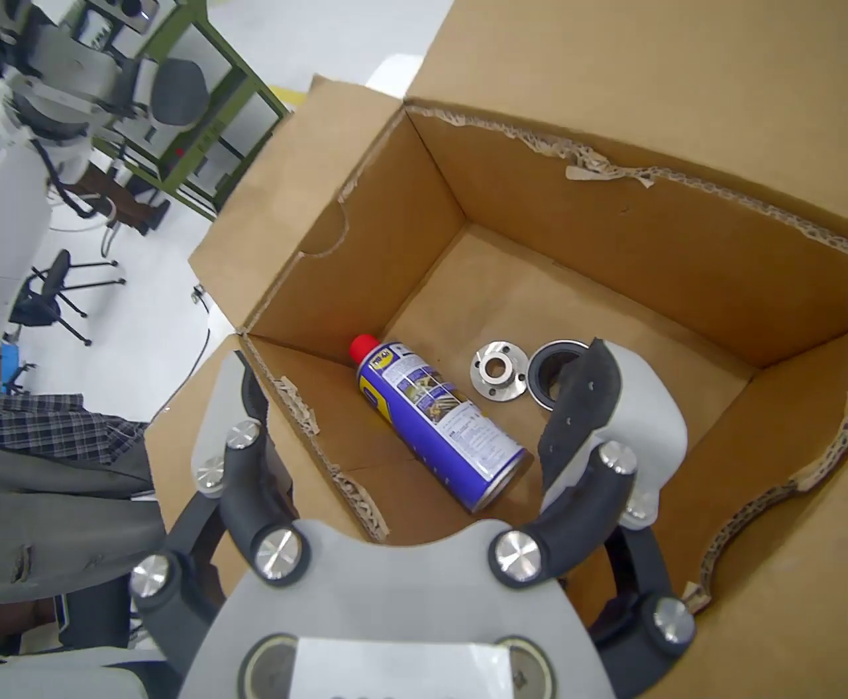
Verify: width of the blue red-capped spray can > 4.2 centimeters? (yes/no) yes
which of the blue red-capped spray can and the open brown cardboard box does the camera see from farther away the blue red-capped spray can
